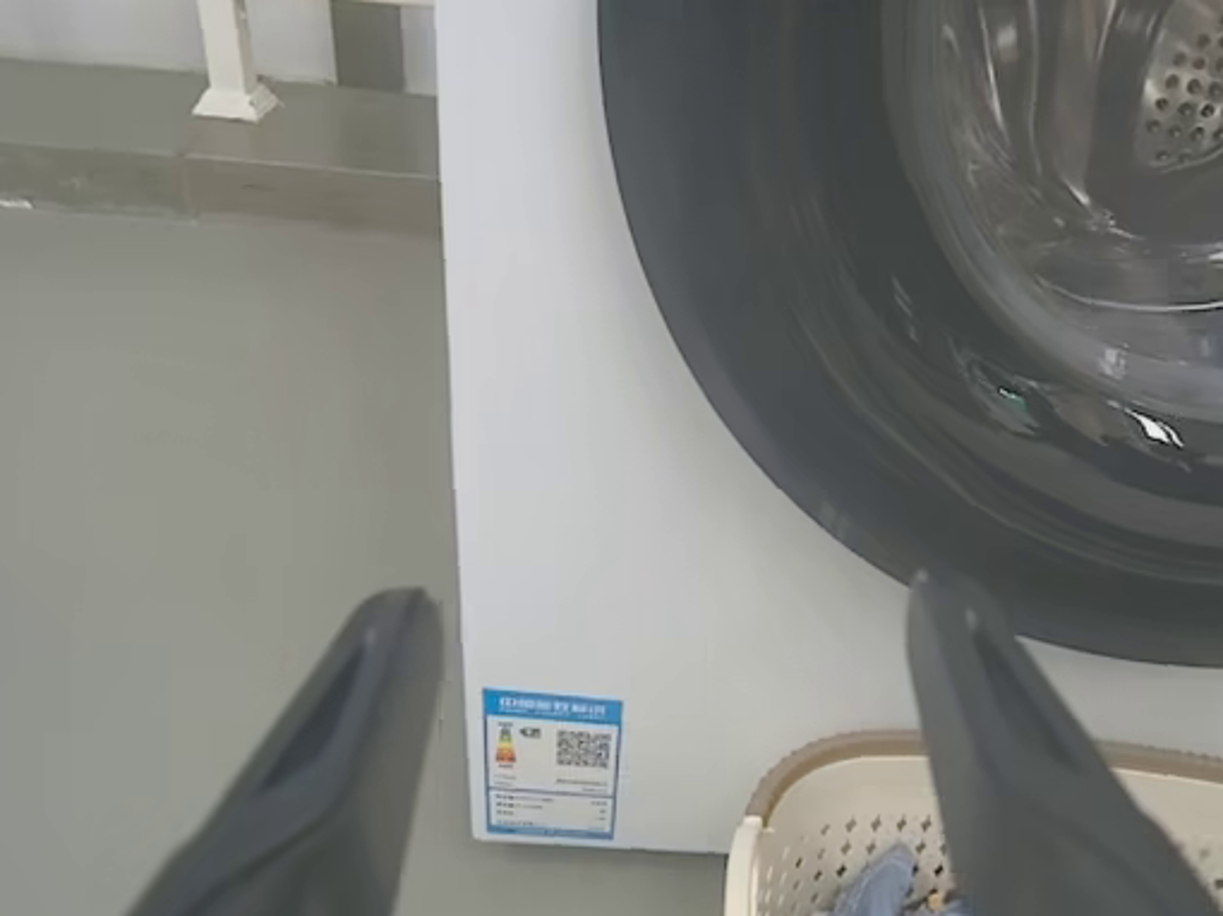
the small blue label sticker width, estimated	6 centimetres
